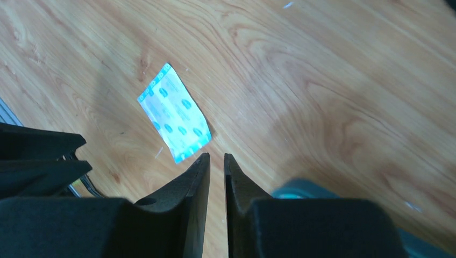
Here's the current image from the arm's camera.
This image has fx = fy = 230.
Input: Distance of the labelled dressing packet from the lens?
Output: 9.6 in.
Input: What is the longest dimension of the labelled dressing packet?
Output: 3.5 in.
